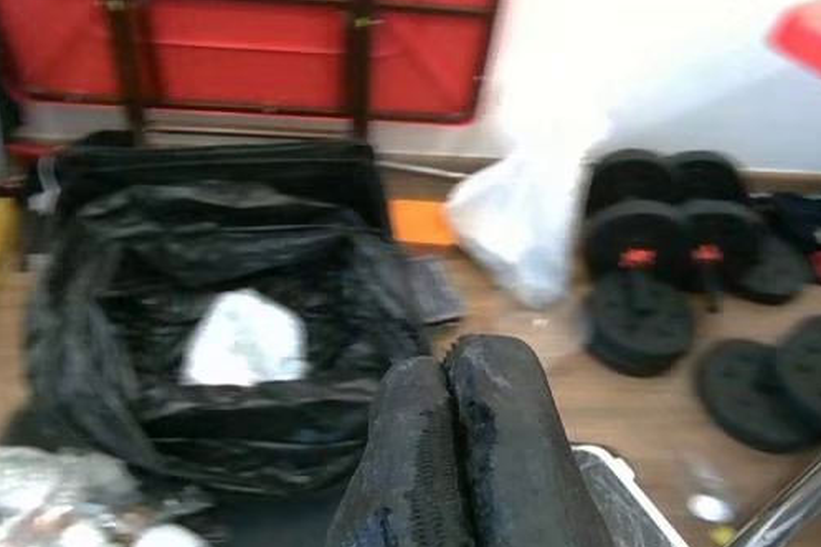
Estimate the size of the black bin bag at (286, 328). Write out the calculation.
Physical span ≈ 48.5 cm
Opposite edges: (30, 310), (424, 338)
Apparent span = sqrt((424 - 30)^2 + (338 - 310)^2) = 395 px
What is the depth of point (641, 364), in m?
1.118
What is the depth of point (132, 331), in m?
0.948
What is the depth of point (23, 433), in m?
0.948
